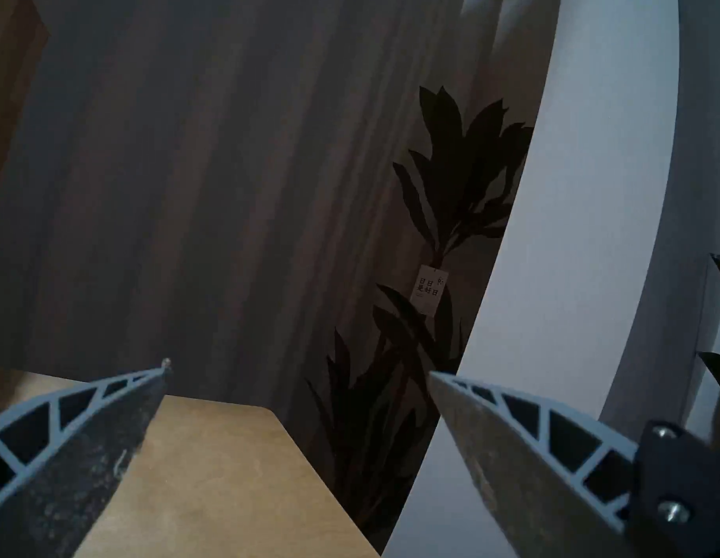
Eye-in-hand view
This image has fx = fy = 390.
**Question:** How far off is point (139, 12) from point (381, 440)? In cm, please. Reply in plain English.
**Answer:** Estimated: 130.1 cm.

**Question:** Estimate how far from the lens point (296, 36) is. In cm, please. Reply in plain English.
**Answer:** Approximately 100.3 cm.

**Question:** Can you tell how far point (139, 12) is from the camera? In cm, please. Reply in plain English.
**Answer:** Its depth is about 78.1 cm.

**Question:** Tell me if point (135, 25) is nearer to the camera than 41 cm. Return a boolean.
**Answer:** False

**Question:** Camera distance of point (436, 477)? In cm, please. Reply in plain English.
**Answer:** About 57.0 cm.

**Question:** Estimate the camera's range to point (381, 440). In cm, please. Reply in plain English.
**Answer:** Depth: 109.1 cm.

